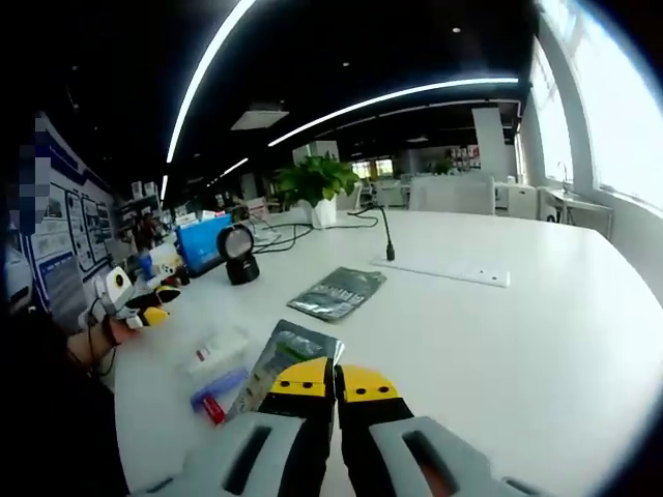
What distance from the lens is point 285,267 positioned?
21.15 inches

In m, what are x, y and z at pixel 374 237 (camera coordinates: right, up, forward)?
(0.091, 0.055, 0.671)

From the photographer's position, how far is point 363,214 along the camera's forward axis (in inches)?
41.83

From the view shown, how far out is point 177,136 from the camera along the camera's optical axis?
2.713 m

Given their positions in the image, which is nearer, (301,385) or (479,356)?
(301,385)

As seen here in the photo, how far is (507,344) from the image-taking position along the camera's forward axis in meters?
0.192

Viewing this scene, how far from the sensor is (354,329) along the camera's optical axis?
28.3cm

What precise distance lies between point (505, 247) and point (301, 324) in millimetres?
493

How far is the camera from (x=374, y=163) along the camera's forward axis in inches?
216.05

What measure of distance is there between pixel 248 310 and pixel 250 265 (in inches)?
5.83

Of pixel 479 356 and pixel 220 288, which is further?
pixel 220 288

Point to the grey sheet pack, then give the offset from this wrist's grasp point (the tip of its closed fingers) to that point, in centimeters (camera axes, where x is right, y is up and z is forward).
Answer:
(282, 357), offset (-5.4, -1.5, 0.7)

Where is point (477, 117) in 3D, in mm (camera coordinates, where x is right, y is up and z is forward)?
(3043, 3184, 3637)

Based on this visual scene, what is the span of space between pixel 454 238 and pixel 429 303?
0.328 meters

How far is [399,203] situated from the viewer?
4.186 meters

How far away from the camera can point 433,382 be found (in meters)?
0.179

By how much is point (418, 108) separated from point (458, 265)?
513.1cm
